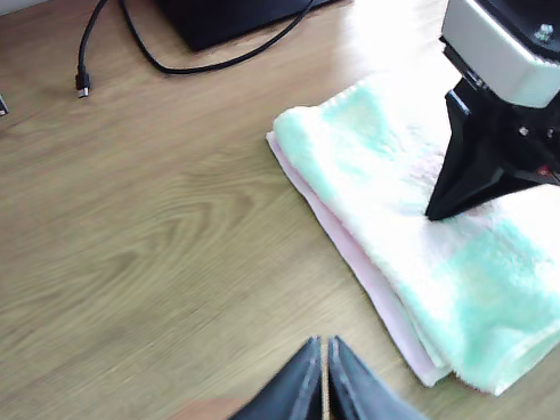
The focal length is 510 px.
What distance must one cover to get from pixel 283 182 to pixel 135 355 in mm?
161

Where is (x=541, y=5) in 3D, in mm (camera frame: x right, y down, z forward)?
(125, -98, 248)

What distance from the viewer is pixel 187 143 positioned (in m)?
0.416

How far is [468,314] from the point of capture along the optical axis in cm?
31.5

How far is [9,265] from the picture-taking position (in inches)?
13.84

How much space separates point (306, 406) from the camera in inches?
3.77

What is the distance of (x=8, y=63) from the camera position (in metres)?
0.479

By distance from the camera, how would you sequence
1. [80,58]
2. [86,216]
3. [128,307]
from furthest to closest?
[80,58], [86,216], [128,307]

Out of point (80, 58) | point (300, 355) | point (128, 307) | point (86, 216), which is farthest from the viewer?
point (80, 58)

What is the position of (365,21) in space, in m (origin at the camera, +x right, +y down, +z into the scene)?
(0.083, -0.182, 0.507)

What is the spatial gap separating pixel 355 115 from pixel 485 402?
0.243 metres

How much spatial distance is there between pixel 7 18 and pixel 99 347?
1.209ft

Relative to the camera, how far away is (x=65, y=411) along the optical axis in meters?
0.291

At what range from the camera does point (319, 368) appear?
0.111 meters

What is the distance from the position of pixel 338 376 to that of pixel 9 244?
1.058 feet

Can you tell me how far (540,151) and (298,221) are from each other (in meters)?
0.161

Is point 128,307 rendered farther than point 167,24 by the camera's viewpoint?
No

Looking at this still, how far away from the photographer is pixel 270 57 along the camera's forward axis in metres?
0.478

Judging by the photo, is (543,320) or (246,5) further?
(246,5)

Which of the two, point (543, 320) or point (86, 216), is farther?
point (86, 216)

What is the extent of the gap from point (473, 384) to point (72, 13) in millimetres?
486

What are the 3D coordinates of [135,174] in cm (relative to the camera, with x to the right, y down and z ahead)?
(-10.9, -2.7, 39.7)

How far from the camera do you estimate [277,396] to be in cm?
9.6
